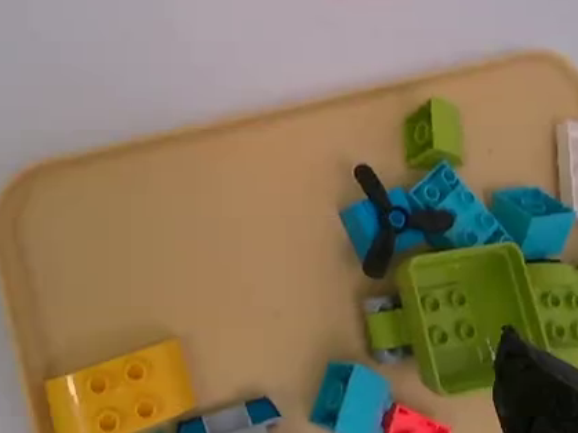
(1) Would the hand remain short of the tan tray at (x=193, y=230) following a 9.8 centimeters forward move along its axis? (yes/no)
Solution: Yes.
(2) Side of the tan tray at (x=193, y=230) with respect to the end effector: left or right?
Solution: Left.
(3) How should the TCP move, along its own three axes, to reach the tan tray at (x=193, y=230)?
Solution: 2.0 centimeters left, 7.6 centimeters down, 17.1 centimeters forward.
